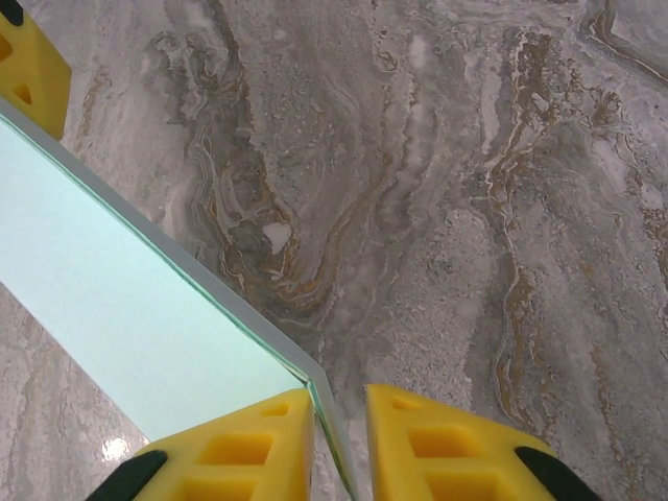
Q: 400 millimetres: is the spot at 644,60 farther than that from the camera? Reply YES or NO.
A: NO
Q: So which is further, the spot at 144,151 or the spot at 31,139?
A: the spot at 144,151
Q: What's the as-the-crow-flies distance from the spot at 117,342 to the spot at 644,60 in millimeters?
A: 365 millimetres
Q: Is it the spot at 602,197 or the spot at 102,143 that's closer to the camera?
A: the spot at 602,197
Q: depth from camera for the spot at 117,342
In millimeters, please.
A: 113 millimetres
